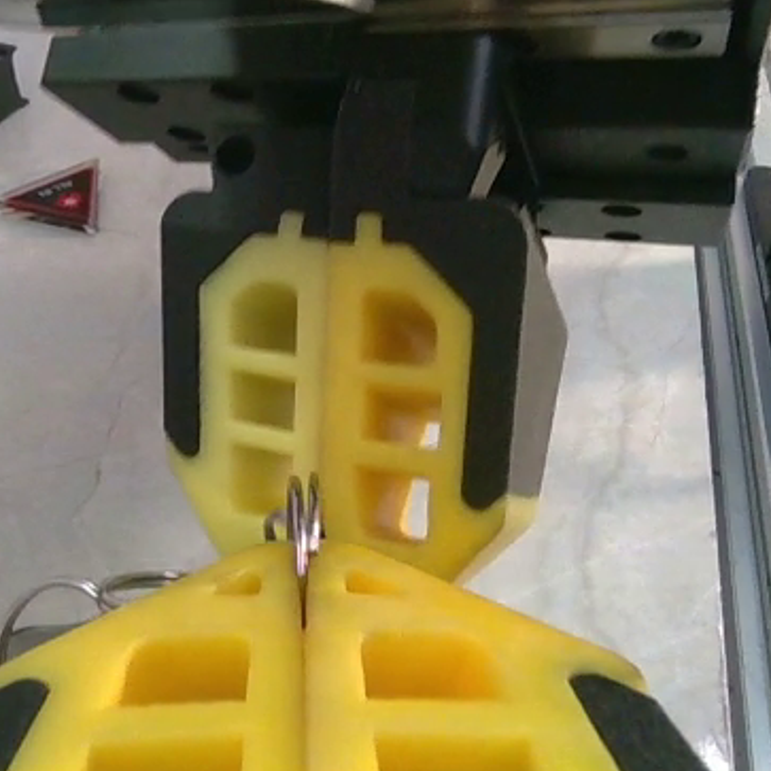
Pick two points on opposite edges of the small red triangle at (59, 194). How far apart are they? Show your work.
Physical span ~ 5.2 cm
Edges: (7, 192), (96, 196)
Apparent span = sqrt((96 - 7)**2 + (196 - 192)**2) = 89 px
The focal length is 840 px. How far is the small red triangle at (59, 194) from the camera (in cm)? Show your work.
Distance from the camera = focal length * physical span / apparent span = 840 * 5.2 / 89 = 49.1 cm
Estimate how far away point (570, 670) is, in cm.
6.5
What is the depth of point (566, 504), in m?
0.321
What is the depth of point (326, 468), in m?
0.112
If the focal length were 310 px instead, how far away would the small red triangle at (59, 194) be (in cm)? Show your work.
Distance from the camera = focal length * physical span / apparent span = 310 * 5.2 / 89 = 18.1 cm
